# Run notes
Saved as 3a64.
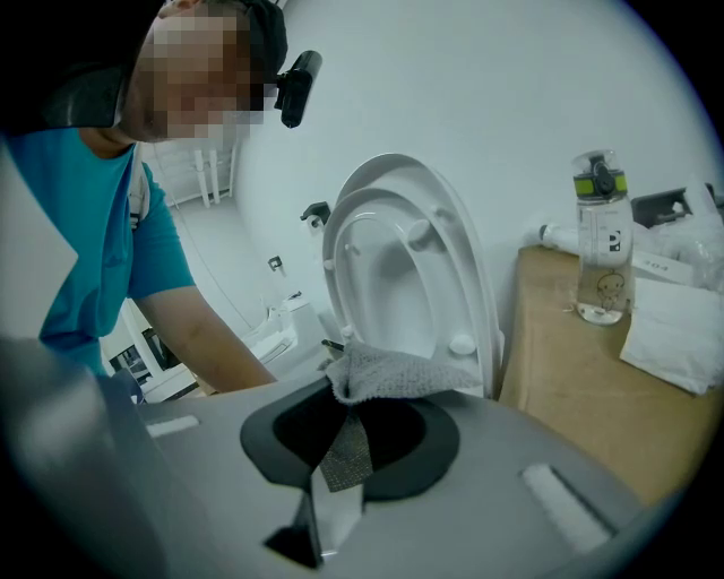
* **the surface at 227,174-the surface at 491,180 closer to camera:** The surface at 491,180
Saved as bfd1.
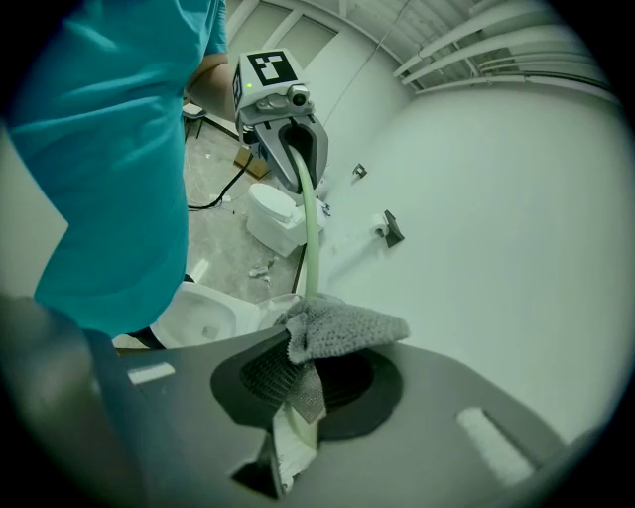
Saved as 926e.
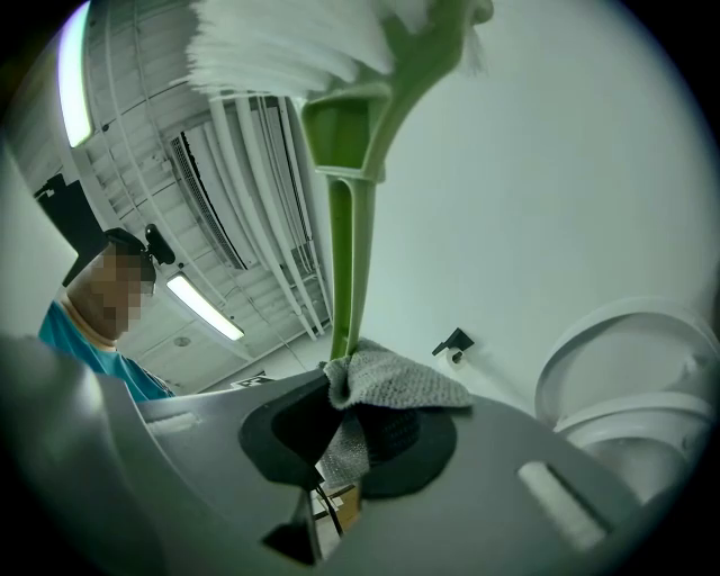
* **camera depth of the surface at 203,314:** 140 cm
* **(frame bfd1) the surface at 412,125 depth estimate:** 115 cm
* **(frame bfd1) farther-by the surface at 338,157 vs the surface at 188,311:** 173 cm
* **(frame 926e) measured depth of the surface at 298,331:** 303 cm
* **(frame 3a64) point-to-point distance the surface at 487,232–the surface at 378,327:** 42 cm
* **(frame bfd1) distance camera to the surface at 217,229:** 130 cm
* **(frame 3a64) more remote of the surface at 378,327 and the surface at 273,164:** The surface at 273,164
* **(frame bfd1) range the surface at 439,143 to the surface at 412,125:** 76 cm
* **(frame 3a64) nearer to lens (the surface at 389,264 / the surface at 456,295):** The surface at 456,295
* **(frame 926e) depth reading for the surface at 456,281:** 57 cm
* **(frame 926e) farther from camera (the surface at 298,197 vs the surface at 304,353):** The surface at 304,353
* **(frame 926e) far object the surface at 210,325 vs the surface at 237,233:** The surface at 210,325
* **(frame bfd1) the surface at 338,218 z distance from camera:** 148 cm
